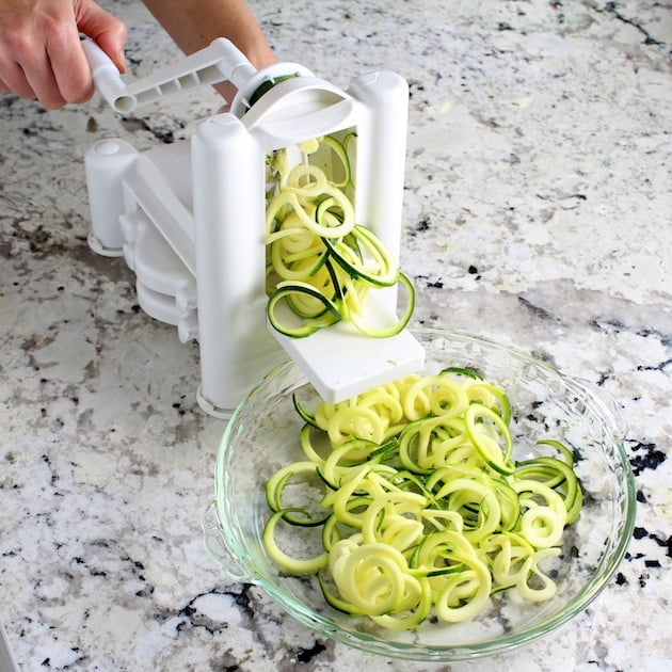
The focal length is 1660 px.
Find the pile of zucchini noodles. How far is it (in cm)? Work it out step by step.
Position in the image: (421, 502)
Endpoints: (266, 496), (581, 505)
Apparent size = √((581 − 266)² + (505 − 496)²) = 315 px
Real size ≈ 19.3 cm
Depth = focal length × real size / apparent size = 1660 × 19.3 / 315 = 101.7 cm
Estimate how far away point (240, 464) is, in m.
1.05
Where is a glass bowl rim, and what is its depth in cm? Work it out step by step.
Position in the image: (437, 651)
Endpoints: (217, 561), (633, 497)
Apparent size = √((633 − 217)² + (561 − 497)²) = 421 px
Real size ≈ 23.8 cm
Depth = focal length × real size / apparent size = 1660 × 23.8 / 421 = 93.8 cm
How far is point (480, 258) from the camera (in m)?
1.25
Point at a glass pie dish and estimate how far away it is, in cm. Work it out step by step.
Position in the image: (529, 422)
Endpoints: (206, 515), (632, 490)
Apparent size = √((632 − 206)² + (515 − 490)²) = 427 px
Real size ≈ 26.5 cm
Depth = focal length × real size / apparent size = 1660 × 26.5 / 427 = 103.0 cm
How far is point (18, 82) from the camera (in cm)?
116.9
